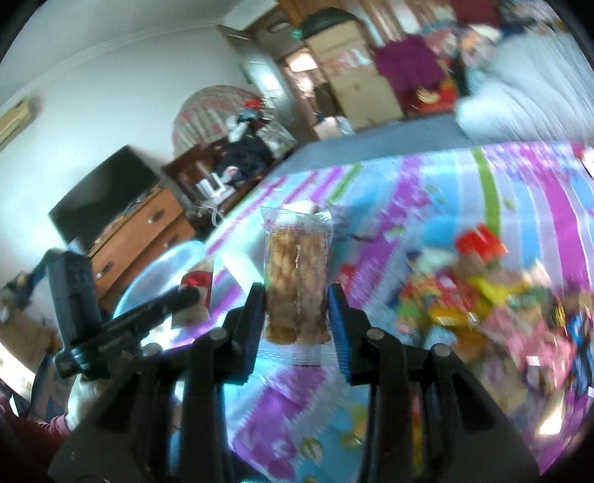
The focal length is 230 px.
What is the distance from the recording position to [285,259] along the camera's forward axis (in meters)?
0.11

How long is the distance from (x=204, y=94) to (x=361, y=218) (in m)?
2.22

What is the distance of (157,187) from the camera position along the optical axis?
140.1cm

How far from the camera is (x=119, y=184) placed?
4.063 feet

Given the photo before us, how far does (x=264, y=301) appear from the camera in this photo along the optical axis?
10.8 cm

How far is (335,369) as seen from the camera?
11.16 inches

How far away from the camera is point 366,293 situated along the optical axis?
0.37m

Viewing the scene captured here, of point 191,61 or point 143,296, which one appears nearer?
point 143,296

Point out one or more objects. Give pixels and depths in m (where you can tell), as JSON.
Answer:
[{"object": "clear biscuit pack", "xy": [297, 282]}, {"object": "blue tub", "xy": [156, 282], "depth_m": 0.653}]

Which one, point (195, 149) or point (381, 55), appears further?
point (195, 149)

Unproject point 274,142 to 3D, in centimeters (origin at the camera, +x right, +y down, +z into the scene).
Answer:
(-17.6, -89.2, 204.8)

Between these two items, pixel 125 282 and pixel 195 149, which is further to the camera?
pixel 195 149

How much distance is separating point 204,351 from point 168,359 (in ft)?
0.05

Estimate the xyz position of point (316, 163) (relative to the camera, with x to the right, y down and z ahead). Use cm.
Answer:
(10.8, -34.0, 102.9)

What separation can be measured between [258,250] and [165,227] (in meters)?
1.14

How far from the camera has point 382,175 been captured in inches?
25.68

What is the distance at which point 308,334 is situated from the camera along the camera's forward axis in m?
0.10

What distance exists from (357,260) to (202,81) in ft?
7.99
